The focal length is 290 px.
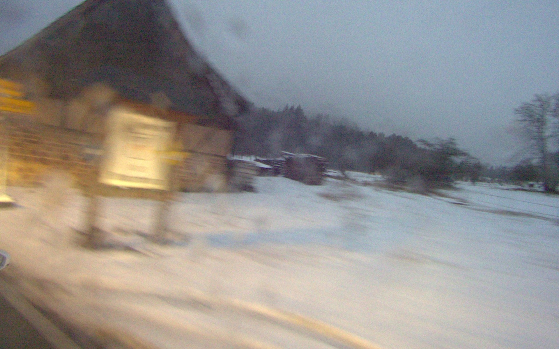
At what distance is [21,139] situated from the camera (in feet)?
33.6

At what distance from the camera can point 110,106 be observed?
4571 millimetres

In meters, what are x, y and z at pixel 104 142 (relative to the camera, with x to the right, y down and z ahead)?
(-2.81, -0.61, 4.57)

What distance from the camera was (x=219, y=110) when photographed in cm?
1224

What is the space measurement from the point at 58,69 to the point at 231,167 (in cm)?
719

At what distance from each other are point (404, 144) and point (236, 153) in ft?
61.1

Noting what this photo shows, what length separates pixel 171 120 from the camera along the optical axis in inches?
204

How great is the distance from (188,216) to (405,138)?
77.4 feet

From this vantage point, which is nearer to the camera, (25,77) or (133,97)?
(133,97)

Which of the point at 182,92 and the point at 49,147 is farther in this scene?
the point at 49,147

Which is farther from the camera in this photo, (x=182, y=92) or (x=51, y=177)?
(x=51, y=177)

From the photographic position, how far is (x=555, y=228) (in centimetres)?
788

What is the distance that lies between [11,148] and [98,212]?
347 inches

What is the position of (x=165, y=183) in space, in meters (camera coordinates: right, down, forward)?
(-2.12, 0.02, 5.28)

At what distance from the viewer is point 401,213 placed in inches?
318

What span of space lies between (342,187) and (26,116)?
46.9ft

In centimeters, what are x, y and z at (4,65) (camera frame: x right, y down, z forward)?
(-955, -390, 992)

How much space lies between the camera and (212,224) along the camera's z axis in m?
6.67

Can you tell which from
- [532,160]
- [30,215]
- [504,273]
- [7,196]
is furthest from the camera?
[532,160]

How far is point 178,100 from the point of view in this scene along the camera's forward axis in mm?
4987

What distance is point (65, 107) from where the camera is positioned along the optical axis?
34.7 ft

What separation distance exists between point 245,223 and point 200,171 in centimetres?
628

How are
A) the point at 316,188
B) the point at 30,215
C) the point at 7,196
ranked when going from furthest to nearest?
the point at 316,188 → the point at 7,196 → the point at 30,215
